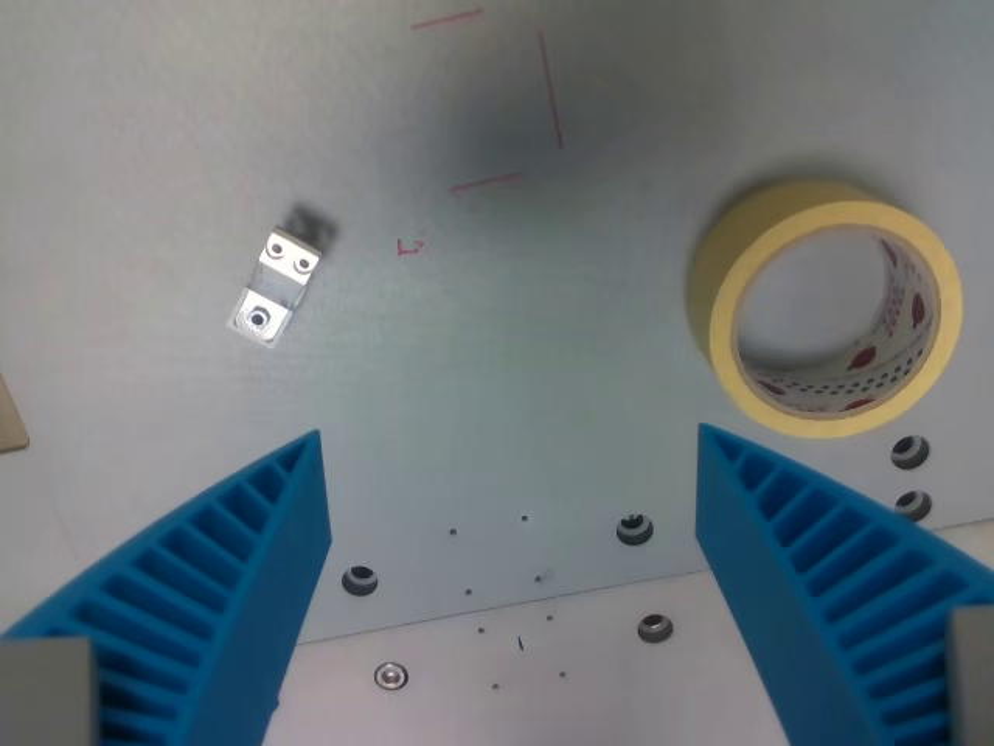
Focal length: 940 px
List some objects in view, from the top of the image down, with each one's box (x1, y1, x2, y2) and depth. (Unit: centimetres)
yellow masking tape roll: [688, 180, 963, 438]; 38.9 cm
brown wooden piece: [0, 378, 30, 452]; 43.9 cm

